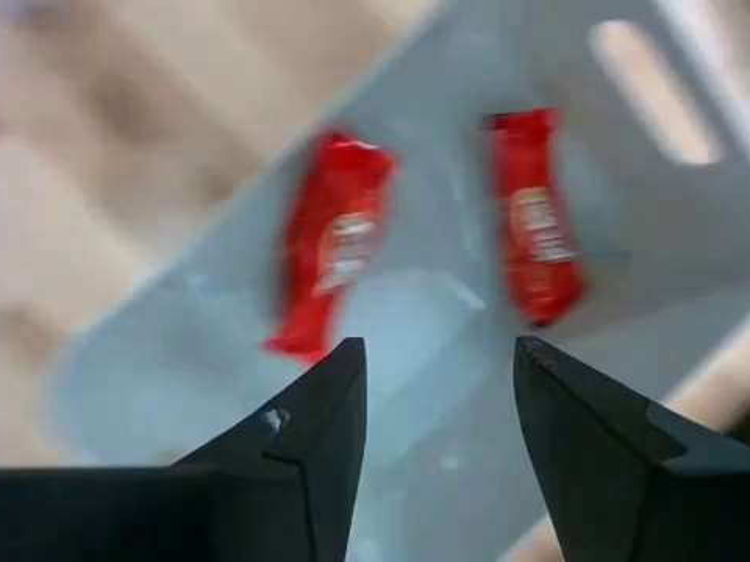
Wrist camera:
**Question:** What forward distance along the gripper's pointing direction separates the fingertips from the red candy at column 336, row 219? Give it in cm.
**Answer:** 8.5 cm

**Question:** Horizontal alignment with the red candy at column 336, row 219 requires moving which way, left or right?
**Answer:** Left

